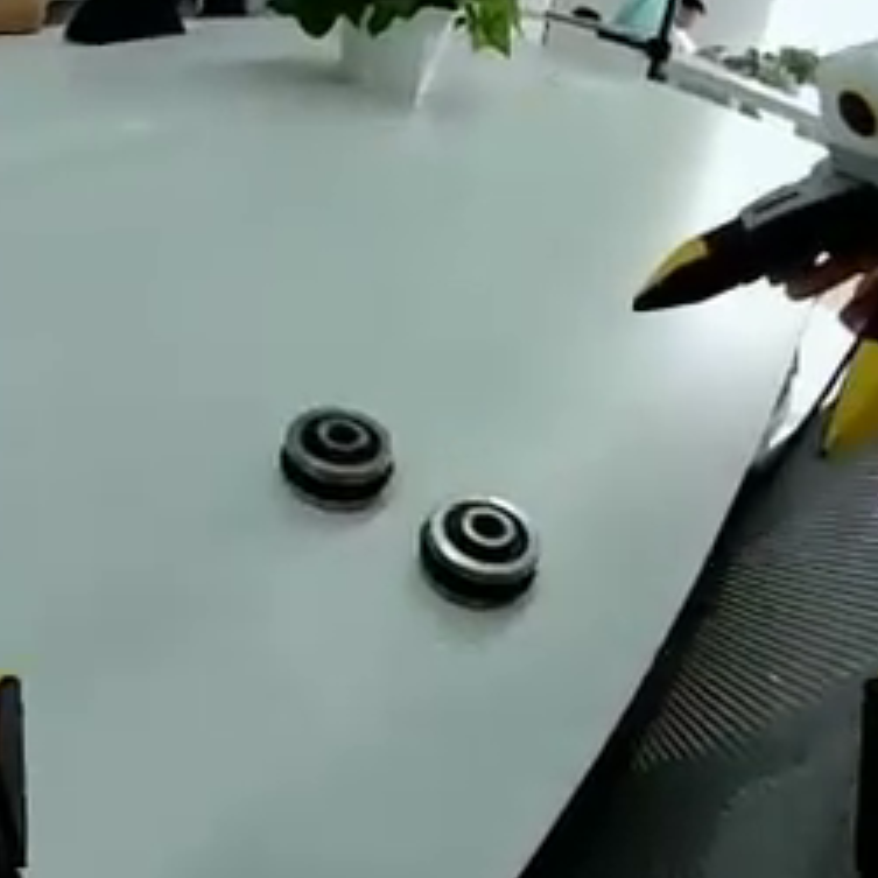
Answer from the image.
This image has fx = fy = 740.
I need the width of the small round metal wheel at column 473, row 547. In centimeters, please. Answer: 4.2 centimeters.
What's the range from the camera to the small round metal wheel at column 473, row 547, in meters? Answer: 0.252 meters.
